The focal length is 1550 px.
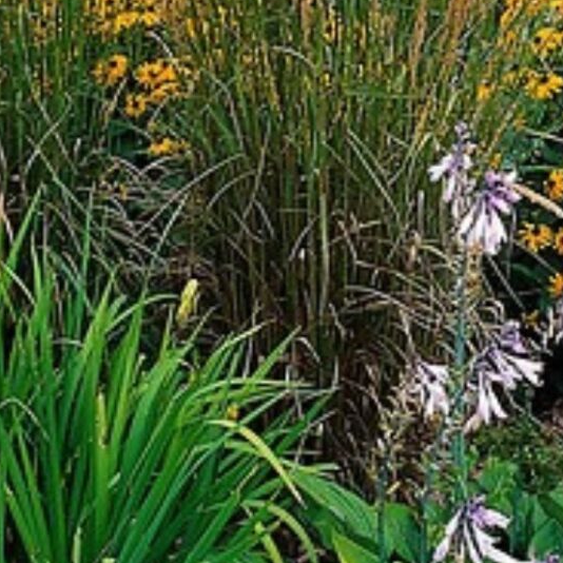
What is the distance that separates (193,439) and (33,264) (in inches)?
27.0

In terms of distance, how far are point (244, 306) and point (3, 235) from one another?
52 cm

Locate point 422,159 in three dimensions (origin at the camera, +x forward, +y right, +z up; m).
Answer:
(2.67, 0.24, 0.21)

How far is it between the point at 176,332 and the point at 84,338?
0.34m

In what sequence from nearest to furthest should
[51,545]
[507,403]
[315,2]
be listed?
[51,545]
[315,2]
[507,403]

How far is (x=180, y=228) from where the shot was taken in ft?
9.34

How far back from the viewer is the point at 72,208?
306 cm

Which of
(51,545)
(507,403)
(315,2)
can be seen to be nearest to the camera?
(51,545)

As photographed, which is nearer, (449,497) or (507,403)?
(449,497)

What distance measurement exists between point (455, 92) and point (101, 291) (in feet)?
2.50

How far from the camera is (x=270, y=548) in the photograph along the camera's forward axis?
2224 millimetres

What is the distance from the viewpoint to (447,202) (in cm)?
213

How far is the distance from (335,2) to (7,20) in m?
0.74

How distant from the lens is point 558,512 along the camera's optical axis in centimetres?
239

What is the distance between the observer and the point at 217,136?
279cm

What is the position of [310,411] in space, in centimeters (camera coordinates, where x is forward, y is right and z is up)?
(242, 5, -20)

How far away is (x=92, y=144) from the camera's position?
3208mm

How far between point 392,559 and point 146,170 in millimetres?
922

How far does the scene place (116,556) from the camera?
2055mm

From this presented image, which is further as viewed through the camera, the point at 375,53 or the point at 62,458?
the point at 375,53

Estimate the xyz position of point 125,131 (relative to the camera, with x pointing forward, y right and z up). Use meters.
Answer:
(3.43, -0.34, 0.33)

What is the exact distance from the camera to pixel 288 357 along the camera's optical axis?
9.01ft

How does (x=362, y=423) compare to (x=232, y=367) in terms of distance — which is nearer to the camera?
(x=232, y=367)
